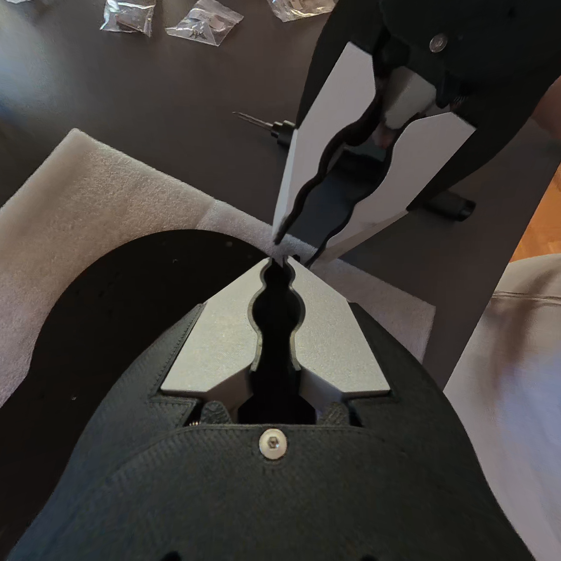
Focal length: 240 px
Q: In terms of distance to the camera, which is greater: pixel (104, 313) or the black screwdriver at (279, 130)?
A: The black screwdriver at (279, 130)
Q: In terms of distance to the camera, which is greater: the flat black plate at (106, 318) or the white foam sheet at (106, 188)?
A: The white foam sheet
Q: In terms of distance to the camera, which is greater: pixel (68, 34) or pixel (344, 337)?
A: Pixel (68, 34)
